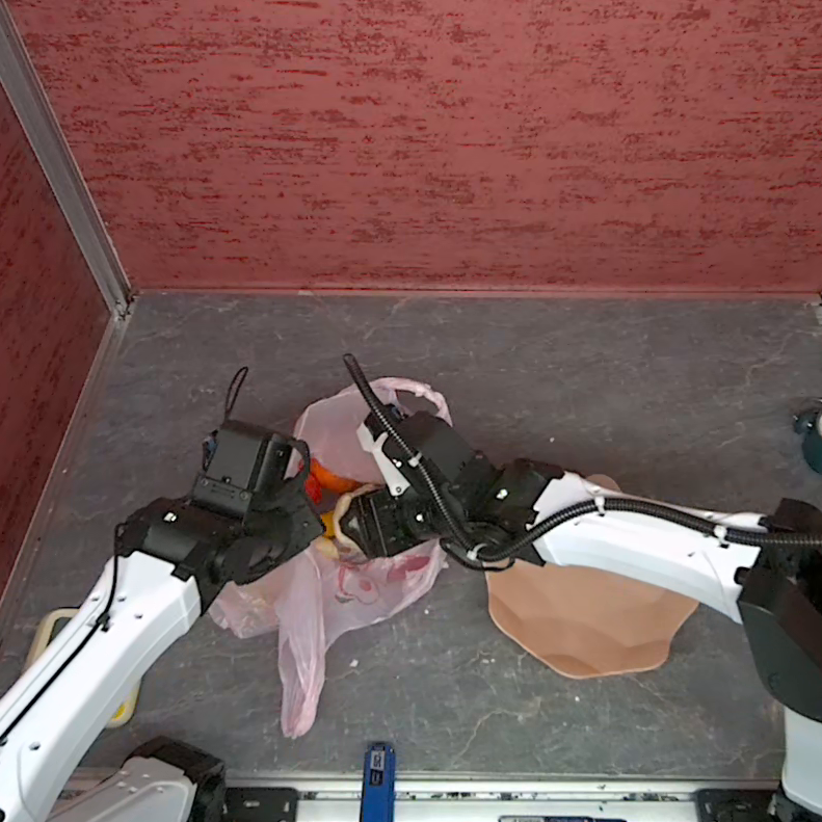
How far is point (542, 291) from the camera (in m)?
1.279
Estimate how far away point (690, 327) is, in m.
1.207
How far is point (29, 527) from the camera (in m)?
1.022
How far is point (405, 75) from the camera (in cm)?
96.4
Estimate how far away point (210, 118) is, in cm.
102.1
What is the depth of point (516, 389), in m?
1.125
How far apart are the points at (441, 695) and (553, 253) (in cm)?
68.4
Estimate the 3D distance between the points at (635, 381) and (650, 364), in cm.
4.5
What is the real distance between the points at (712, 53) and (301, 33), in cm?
51.4
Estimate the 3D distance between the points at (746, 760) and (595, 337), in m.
0.612
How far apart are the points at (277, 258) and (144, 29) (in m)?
0.394
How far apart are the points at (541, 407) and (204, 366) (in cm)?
51.7
